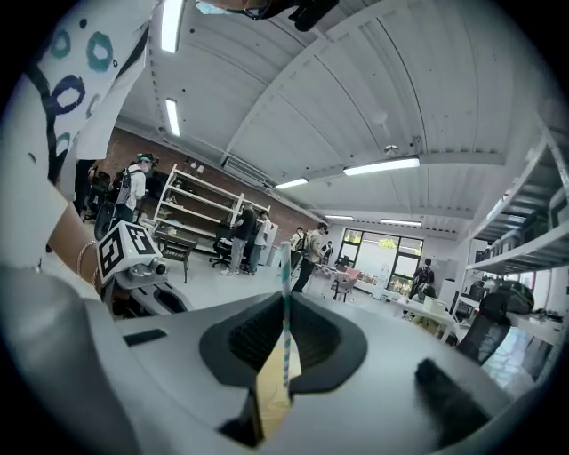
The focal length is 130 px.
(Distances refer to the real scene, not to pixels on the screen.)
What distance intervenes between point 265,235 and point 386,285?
17.198 ft

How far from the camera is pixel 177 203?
129.09 inches

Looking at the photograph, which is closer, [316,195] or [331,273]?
[331,273]

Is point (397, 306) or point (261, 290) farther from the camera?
point (261, 290)

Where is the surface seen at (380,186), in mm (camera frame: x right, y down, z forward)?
(2288, -986, 2788)

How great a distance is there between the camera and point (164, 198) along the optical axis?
2901 millimetres

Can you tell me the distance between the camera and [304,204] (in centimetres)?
559.9

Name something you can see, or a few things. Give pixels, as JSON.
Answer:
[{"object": "thin teal-and-white striped straw", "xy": [285, 275]}]

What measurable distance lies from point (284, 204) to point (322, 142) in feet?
11.111

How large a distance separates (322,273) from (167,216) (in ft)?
14.149

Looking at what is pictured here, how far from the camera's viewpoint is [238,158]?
3.506 m

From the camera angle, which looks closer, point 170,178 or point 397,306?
point 397,306

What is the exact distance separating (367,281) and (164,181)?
8155 millimetres

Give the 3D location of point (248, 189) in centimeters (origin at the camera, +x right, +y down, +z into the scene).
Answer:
(-134.2, -132.4, 459.4)

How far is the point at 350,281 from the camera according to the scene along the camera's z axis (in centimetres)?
267.5

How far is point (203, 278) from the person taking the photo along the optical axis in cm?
223.8

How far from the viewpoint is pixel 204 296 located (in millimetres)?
1742

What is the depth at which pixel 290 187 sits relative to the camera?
4.710 metres
